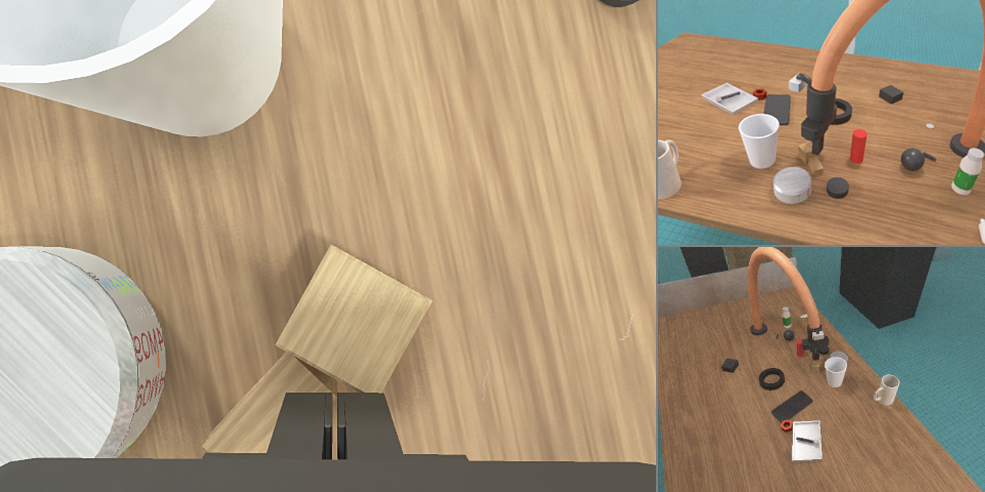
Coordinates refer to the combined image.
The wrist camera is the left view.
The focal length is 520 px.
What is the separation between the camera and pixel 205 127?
0.176 metres

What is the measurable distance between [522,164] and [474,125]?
0.023 m

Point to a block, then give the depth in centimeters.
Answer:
[265, 406], 17.8 centimeters

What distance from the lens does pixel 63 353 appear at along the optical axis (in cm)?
16.4

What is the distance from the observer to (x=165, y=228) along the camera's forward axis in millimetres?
199

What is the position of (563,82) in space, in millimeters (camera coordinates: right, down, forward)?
(88, -61, 195)

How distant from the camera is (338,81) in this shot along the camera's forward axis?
0.647ft

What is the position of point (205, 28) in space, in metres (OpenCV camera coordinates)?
(-0.023, -0.040, 0.097)

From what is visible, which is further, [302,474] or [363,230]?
[363,230]

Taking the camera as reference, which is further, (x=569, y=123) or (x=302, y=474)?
(x=569, y=123)

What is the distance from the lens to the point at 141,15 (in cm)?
19.5

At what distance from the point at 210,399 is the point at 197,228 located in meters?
0.065

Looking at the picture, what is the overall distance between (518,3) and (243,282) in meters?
0.146

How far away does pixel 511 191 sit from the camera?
7.68 inches

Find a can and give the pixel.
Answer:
(74, 356)

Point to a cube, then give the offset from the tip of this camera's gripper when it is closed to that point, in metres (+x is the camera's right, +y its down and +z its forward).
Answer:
(353,322), offset (0.006, -0.029, 0.002)

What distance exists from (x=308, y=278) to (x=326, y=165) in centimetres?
4.3

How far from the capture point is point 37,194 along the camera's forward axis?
200mm

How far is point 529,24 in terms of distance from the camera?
19.5 cm
